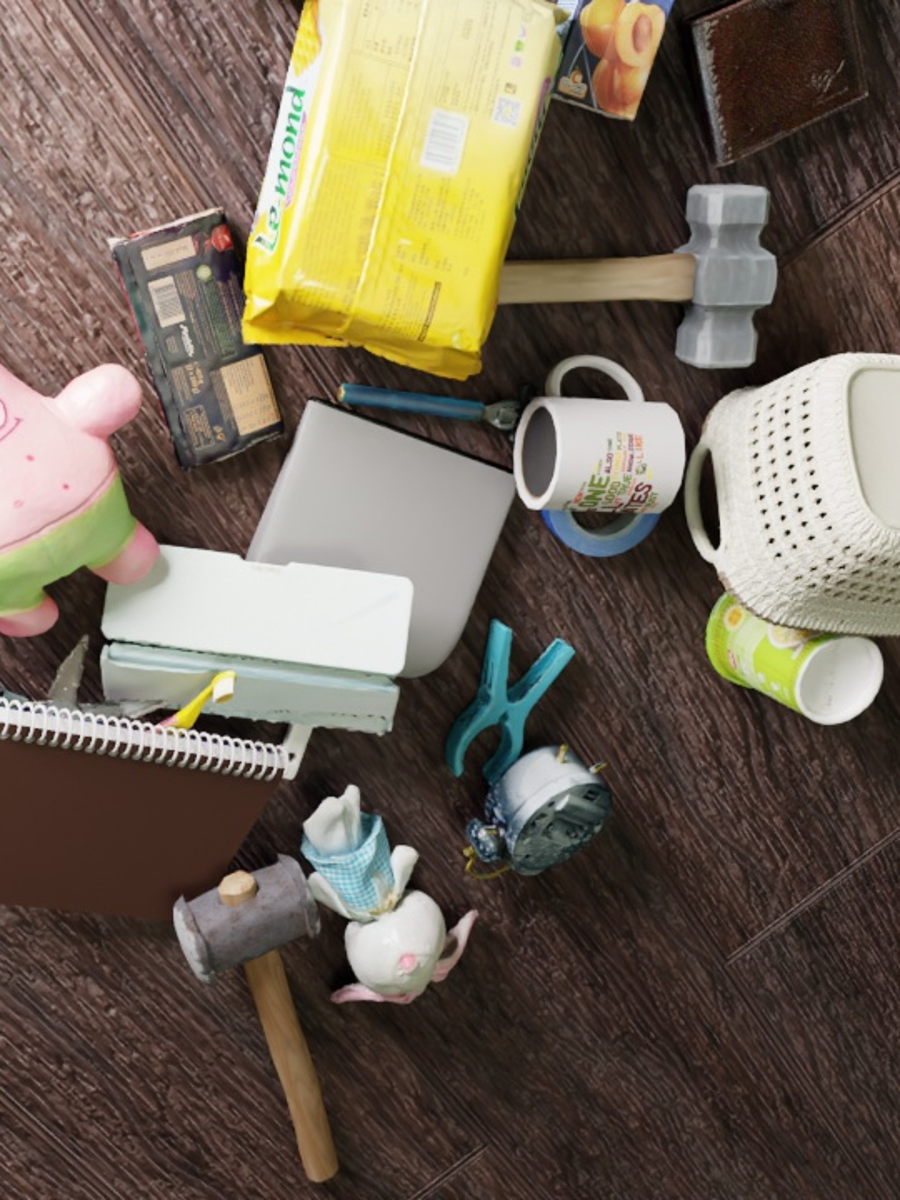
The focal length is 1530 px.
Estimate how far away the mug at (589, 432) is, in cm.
102.2
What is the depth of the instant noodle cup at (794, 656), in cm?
113.1
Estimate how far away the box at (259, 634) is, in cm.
100.6
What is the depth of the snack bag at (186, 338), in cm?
96.1
